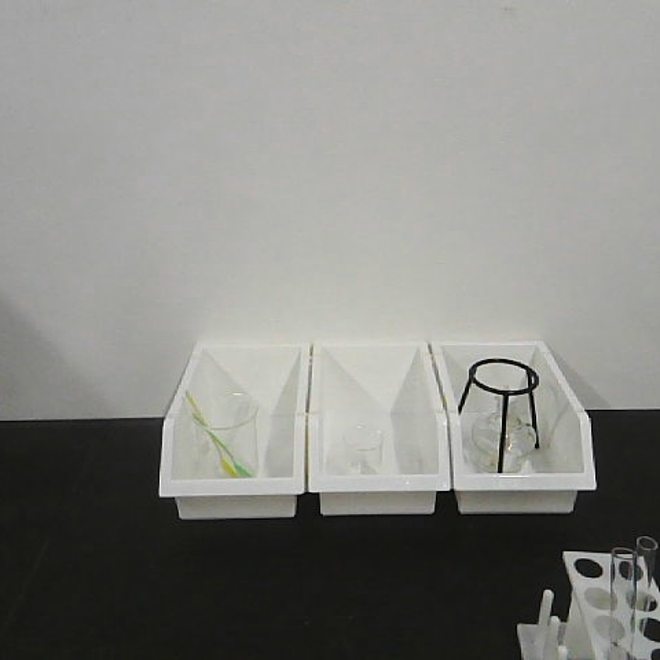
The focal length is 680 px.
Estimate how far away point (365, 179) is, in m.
0.83
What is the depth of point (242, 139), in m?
0.80
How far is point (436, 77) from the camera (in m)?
0.78
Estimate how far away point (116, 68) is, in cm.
76.7
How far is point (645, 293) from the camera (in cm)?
90.4
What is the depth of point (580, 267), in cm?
88.2
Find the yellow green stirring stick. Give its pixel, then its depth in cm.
(226, 459), 84.0 cm
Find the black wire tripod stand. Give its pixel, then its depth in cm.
(525, 391), 92.5 cm
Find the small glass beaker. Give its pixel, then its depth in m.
(365, 440), 0.880 m
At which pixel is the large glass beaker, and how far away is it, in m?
(219, 425), 0.919 m
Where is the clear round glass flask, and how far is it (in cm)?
(483, 455), 83.9 cm
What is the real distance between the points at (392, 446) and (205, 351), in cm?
27.7
